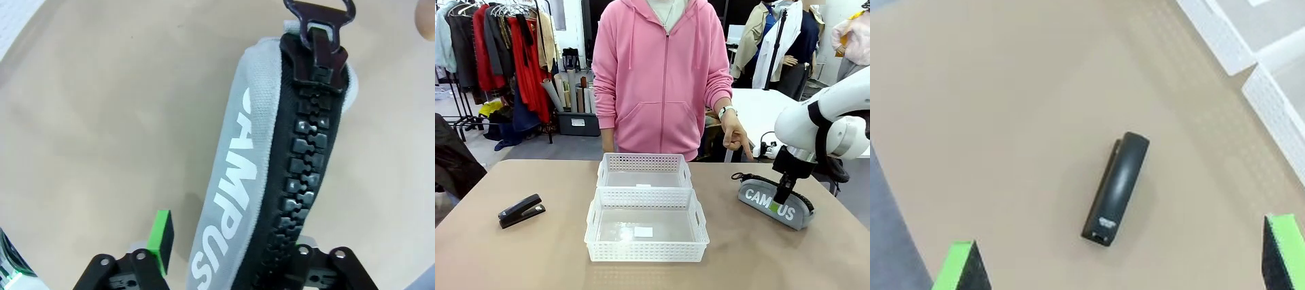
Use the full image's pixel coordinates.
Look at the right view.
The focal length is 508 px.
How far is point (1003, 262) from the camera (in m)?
0.498
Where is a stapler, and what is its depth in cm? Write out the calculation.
Location: (1114, 189)
Edges: (1095, 242), (1135, 134)
Size in pixels = √((1135 - 1095)² + (242 - 134)²) = 115 px
True size ≈ 12.0 cm
Distance = focal length × true size / size in pixels = 508 × 12.0 / 115 = 53.0 cm
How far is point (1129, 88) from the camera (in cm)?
61.0
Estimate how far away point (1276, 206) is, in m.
0.576
